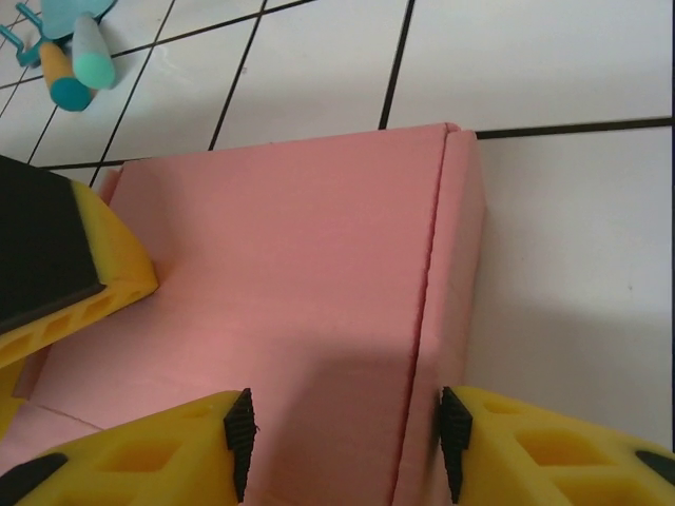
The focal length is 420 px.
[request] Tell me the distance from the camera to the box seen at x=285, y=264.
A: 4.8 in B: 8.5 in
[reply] A
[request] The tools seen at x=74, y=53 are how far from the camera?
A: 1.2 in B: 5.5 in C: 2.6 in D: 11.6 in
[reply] D
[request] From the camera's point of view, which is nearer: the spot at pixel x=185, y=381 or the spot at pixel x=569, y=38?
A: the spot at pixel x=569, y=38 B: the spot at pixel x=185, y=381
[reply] B
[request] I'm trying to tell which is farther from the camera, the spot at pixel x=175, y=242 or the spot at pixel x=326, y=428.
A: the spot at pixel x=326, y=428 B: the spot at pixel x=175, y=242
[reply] B
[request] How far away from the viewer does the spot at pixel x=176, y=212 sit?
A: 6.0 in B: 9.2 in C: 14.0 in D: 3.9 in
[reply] A
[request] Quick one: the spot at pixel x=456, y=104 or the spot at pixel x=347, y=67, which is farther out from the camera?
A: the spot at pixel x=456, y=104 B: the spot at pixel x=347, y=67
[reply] B
